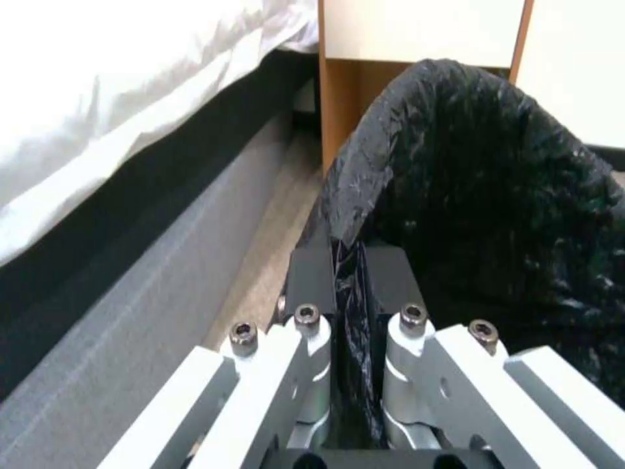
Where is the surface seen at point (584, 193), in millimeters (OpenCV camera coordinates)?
(163, -20, 192)

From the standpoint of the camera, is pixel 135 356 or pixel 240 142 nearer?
pixel 135 356

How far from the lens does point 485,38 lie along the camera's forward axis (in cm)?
57.5

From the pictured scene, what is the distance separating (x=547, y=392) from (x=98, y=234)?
42.4 centimetres

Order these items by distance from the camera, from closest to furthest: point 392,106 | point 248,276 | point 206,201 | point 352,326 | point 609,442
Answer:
point 609,442
point 352,326
point 392,106
point 206,201
point 248,276

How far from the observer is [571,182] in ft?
0.631

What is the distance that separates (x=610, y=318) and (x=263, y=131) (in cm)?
72.4

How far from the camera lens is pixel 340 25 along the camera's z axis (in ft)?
2.171

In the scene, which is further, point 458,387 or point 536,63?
point 536,63

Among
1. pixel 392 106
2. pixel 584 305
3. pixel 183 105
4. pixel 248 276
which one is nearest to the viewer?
pixel 392 106

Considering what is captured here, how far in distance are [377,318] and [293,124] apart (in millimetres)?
1137

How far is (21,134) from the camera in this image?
0.246 meters

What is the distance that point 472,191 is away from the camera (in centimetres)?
19.2

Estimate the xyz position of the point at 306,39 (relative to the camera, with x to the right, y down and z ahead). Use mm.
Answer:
(-21, -333, 712)

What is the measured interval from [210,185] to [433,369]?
0.539 metres

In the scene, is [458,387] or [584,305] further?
[584,305]

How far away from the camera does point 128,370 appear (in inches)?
16.46

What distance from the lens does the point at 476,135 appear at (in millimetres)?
178

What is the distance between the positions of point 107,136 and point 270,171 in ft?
1.868

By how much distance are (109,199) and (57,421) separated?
0.187 meters

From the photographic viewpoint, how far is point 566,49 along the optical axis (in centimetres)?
80.1

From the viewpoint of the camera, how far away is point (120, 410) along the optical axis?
0.411 metres

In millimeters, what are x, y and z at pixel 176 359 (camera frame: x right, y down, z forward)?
(-221, 144, 504)
